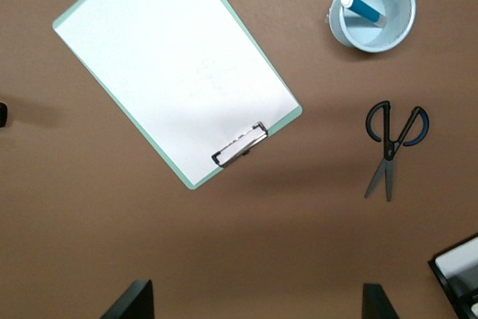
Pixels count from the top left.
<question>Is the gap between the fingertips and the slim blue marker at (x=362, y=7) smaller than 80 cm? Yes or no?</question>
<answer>yes</answer>
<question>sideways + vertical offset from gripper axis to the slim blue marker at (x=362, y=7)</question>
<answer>right 10.7 cm, then up 21.3 cm</answer>
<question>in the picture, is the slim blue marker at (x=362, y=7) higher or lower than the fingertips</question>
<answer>higher</answer>
